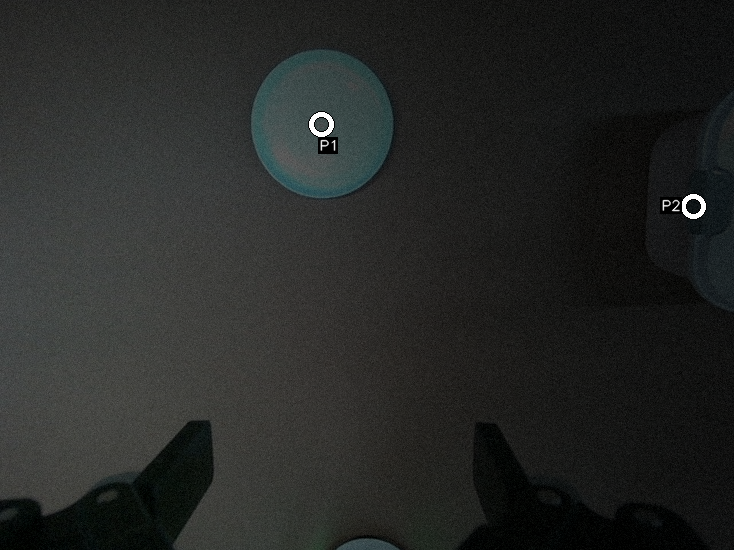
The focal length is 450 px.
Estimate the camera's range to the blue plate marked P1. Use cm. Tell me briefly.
That's 58.7 centimeters.
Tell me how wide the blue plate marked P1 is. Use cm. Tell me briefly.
Something like 18.6 centimeters.
